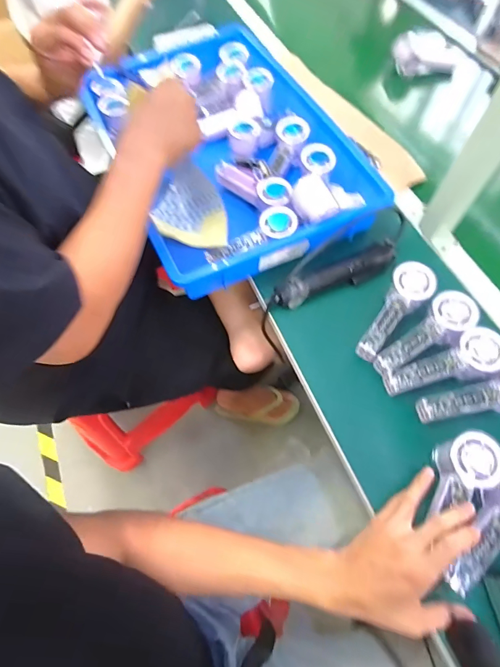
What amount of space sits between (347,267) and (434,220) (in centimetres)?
17.6

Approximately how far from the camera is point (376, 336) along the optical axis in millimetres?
488

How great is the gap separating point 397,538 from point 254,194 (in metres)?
0.515

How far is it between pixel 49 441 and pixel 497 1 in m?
1.841

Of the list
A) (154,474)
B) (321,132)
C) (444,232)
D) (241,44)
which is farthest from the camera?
(154,474)

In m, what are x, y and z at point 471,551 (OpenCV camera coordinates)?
(0.231, 0.227, 0.374)

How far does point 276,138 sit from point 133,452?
3.018 ft

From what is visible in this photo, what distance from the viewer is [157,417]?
1069mm

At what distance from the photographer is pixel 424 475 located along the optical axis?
1.360 ft

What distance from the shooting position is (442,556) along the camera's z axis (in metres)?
0.342

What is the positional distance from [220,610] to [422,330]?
0.468m

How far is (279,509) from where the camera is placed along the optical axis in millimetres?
549

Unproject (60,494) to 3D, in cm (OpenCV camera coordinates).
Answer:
(-61.4, 52.0, 116.0)

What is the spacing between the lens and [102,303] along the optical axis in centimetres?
41.3

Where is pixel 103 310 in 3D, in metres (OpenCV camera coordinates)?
(-0.171, -0.027, 0.419)

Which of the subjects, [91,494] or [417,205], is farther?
[91,494]

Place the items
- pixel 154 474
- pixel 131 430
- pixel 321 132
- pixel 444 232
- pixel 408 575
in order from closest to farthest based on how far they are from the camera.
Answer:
1. pixel 408 575
2. pixel 444 232
3. pixel 321 132
4. pixel 131 430
5. pixel 154 474

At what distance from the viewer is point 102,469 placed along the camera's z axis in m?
1.182

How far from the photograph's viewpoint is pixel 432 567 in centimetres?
34.4

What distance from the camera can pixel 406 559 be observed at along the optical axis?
0.356 meters

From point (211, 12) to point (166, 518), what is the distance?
1.377 meters

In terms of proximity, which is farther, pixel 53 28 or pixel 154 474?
pixel 154 474

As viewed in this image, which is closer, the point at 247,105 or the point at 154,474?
the point at 247,105
